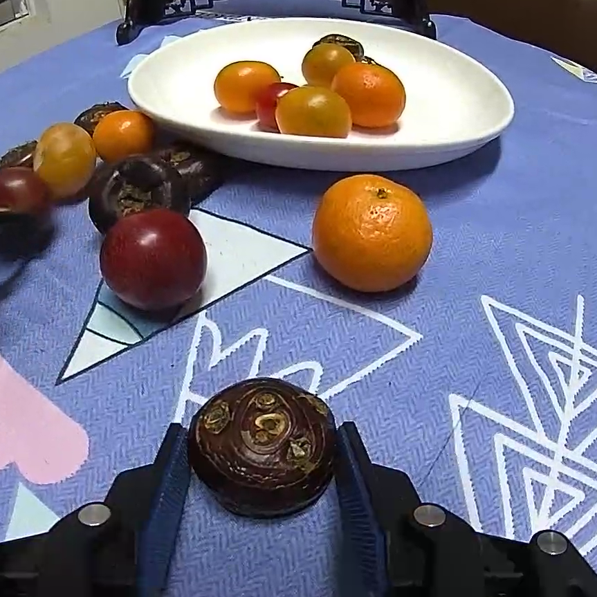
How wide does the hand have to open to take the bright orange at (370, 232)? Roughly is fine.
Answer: 4 cm
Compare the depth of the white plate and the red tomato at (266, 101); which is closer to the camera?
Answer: the red tomato
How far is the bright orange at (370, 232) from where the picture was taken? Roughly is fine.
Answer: 14 cm
